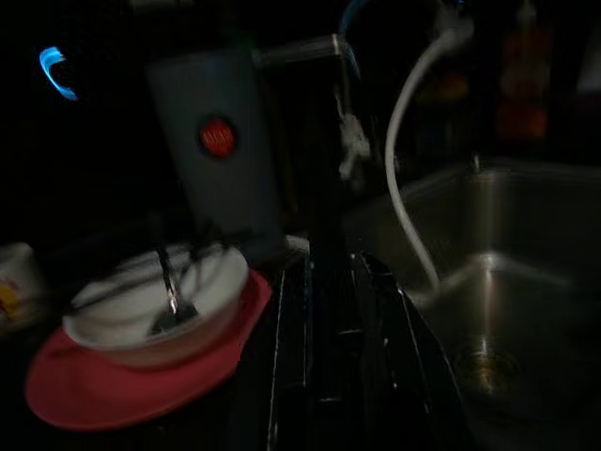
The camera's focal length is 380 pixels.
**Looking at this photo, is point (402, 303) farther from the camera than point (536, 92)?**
no

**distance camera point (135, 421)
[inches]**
9.7 inches

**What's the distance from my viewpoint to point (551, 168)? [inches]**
24.3 inches

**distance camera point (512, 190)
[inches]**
25.9 inches

